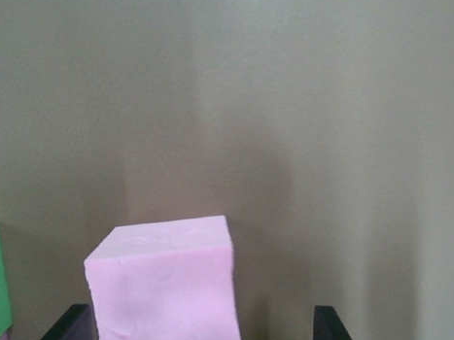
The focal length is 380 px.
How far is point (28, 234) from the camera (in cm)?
20.7
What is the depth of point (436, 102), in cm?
21.0
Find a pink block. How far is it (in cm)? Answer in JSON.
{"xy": [159, 277], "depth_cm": 14.8}
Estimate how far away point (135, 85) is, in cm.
20.0
